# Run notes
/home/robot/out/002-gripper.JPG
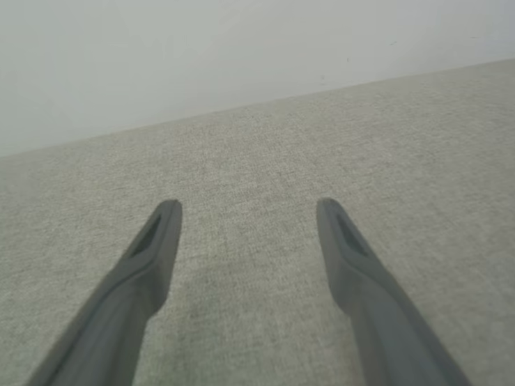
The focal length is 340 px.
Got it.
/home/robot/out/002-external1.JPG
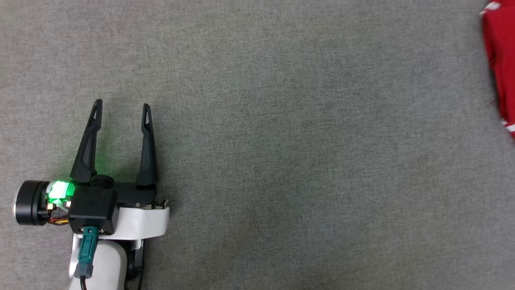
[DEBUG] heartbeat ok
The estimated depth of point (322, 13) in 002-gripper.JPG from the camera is 441 mm.
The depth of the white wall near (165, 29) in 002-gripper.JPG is 415 mm.
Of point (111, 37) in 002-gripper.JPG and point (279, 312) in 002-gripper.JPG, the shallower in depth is point (279, 312) in 002-gripper.JPG.
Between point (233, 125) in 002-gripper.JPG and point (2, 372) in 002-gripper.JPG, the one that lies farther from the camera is point (233, 125) in 002-gripper.JPG.
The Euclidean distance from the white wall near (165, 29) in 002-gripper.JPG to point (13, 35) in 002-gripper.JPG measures 174 mm.
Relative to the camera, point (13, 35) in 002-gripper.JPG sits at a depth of 386 mm.
